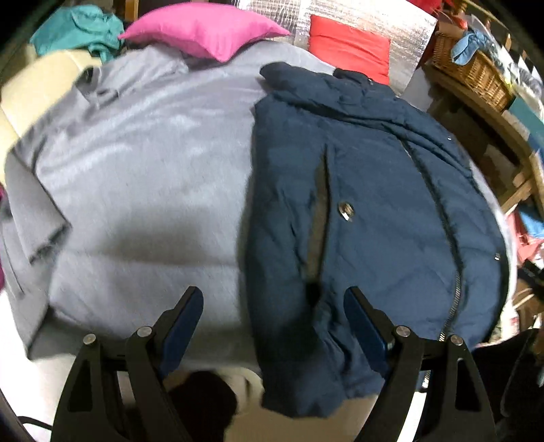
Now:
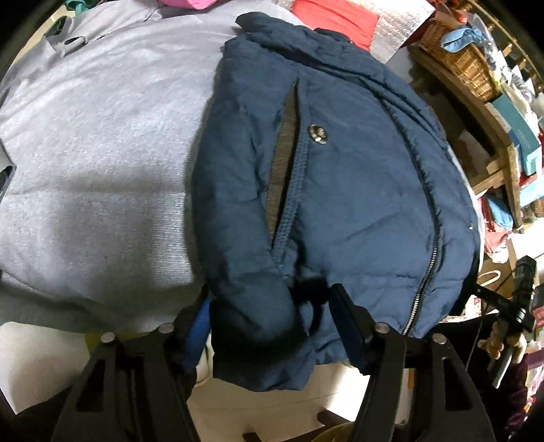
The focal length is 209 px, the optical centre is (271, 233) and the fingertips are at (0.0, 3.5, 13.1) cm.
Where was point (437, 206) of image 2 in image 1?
[460, 249]
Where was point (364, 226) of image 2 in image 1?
[388, 286]
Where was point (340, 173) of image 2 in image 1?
[367, 243]
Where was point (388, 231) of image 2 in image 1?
[410, 287]
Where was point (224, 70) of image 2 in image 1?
[259, 144]
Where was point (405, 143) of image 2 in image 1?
[430, 188]
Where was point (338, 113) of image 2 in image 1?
[363, 178]
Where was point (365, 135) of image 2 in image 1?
[389, 195]
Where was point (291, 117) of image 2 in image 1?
[323, 195]
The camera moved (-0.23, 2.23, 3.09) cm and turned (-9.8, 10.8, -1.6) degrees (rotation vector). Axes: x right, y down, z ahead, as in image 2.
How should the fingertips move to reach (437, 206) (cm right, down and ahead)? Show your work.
Same point in image 1: (460, 249)
Lens distortion: too large to triangulate
Depth by eye ≈ 18.2 cm
Right of the camera ≈ 18.9 cm
Down from the camera ≈ -3.1 cm
Offset = (right, down, depth) - fingertips = (18.9, -3.1, 18.2) - (0.0, 3.5, 13.1) = (18.9, -6.6, 5.1) cm
Between the fingers? no
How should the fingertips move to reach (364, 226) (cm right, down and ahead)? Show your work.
Same point in image 1: (388, 286)
Lens distortion: too large to triangulate
Depth by eye ≈ 14.1 cm
Right of the camera ≈ 6.7 cm
Down from the camera ≈ -0.5 cm
Offset = (right, down, depth) - fingertips = (6.7, -0.5, 14.1) - (0.0, 3.5, 13.1) = (6.7, -4.0, 1.0) cm
Between the fingers? no
